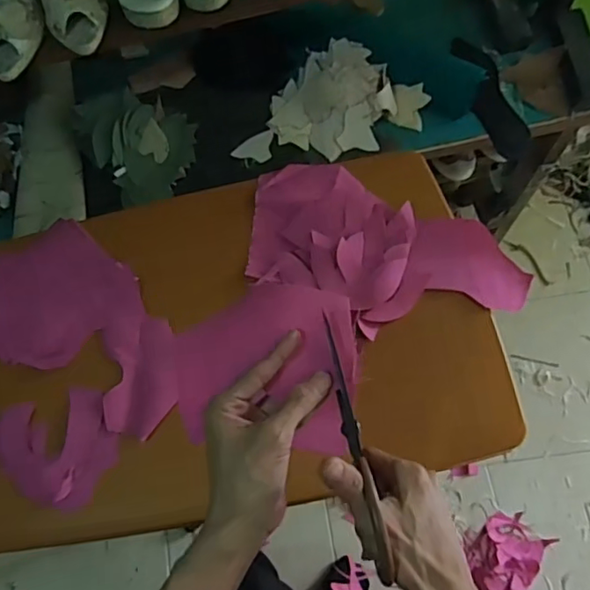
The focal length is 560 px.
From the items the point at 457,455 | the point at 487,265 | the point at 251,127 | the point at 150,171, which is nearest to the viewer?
the point at 457,455

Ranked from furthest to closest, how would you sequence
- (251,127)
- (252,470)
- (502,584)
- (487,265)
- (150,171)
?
(502,584), (251,127), (150,171), (487,265), (252,470)

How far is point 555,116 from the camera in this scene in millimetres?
1047

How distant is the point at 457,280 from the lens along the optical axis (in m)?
0.813

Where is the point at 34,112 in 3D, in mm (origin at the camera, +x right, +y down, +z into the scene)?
(-449, -313, 946)

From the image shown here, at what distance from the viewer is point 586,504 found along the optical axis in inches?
53.17

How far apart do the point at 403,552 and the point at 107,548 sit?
117.5 centimetres

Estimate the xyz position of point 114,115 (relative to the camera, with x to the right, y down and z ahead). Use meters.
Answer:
(-0.305, -0.301, 0.940)

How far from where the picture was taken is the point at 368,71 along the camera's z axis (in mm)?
1006

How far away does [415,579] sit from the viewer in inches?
14.96

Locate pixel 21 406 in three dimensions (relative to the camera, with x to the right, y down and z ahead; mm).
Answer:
(-373, 152, 722)

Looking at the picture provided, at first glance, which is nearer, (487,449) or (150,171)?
(487,449)

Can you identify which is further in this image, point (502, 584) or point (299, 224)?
point (502, 584)

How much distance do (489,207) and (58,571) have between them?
139.1 centimetres

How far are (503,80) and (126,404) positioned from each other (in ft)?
2.871

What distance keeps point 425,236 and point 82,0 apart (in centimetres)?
57.7

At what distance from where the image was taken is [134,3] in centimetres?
77.4

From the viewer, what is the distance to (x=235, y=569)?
0.374 m

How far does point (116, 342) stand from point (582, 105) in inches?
34.73

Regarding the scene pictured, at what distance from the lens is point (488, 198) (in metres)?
1.450

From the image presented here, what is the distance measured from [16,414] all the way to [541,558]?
46.76 inches

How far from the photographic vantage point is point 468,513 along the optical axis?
4.398 feet

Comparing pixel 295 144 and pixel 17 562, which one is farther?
pixel 17 562
